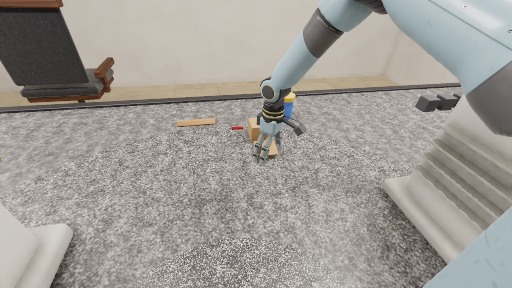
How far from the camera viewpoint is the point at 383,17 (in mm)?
3453

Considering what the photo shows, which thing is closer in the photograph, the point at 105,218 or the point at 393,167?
the point at 105,218

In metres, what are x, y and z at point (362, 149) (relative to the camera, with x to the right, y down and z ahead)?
(0.470, 0.024, 1.002)

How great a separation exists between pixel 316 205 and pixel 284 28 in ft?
10.23

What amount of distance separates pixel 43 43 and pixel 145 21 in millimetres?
1410

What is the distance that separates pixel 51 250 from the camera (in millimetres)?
545

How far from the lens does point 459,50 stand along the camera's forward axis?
24.3 centimetres

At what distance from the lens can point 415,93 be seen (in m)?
1.51

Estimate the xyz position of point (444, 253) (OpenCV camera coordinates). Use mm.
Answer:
(502, 291, 605)

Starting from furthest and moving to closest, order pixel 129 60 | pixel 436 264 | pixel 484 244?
1. pixel 129 60
2. pixel 436 264
3. pixel 484 244

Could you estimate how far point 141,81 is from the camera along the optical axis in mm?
3273

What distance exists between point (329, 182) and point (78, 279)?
0.78 metres

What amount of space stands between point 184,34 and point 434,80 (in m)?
3.49

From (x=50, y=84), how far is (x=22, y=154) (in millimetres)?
1373

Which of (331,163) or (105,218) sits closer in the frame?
(105,218)

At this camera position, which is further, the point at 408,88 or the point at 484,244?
the point at 408,88

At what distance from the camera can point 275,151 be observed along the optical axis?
3.050 feet

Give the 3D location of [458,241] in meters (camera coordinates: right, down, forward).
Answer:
(0.539, 0.260, 0.605)

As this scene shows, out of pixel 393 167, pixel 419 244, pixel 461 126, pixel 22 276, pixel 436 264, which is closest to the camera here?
pixel 22 276

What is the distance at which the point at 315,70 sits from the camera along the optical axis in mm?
3746

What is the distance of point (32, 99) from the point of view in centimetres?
195.5

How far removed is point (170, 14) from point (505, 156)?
3313 millimetres

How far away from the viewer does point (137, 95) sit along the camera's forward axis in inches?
120.73
